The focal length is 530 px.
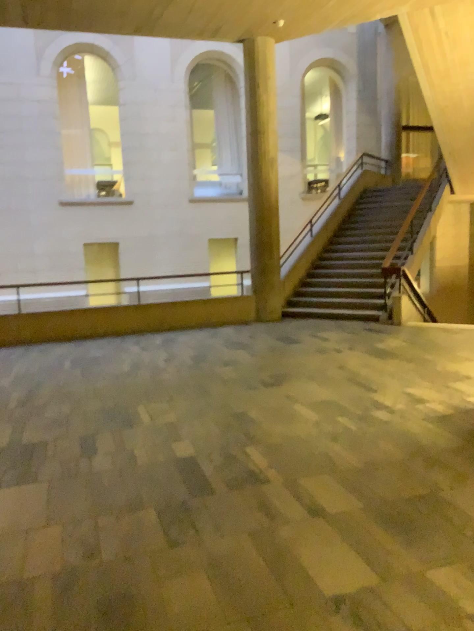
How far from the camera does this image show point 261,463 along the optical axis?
140 inches

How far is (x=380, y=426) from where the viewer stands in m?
4.15

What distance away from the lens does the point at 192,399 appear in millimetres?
4938

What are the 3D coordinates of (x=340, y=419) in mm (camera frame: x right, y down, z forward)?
(862, 910, 4348)

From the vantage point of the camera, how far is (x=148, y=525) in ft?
9.34

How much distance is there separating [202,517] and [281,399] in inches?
82.9

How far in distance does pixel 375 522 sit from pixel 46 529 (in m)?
1.75

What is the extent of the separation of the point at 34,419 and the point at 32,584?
2.29 meters

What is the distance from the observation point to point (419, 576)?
7.68ft

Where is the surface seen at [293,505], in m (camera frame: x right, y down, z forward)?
(0.33, 1.12, 2.99)

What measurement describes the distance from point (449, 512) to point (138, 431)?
236 cm

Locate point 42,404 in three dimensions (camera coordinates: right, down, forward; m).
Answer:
(-1.78, 0.88, 4.84)

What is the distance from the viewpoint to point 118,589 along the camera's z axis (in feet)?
7.66

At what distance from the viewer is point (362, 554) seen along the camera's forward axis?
2.52 meters

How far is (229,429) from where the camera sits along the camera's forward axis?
13.8ft

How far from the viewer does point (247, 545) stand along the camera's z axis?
2.62 m
